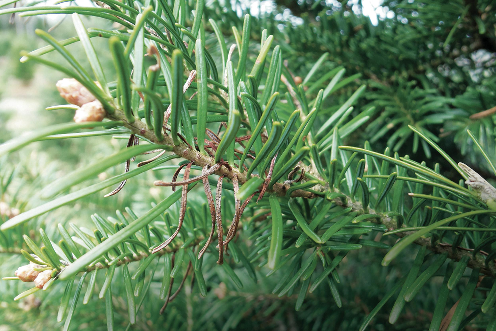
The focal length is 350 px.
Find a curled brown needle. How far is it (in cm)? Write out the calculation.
Position in the image: (180, 213)
Edge pixels: (155, 252), (192, 163)
Size in the image = √((192 − 155)² + (252 − 163)²) = 96 px
Physical size ≈ 1.7 cm
Depth = focal length × physical size / size in the image = 350 × 1.7 / 96 = 6.2 cm
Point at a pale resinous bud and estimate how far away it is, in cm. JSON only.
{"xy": [75, 92], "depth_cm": 5.1}
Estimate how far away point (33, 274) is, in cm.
6.9
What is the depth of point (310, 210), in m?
0.080
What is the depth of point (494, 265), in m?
0.071
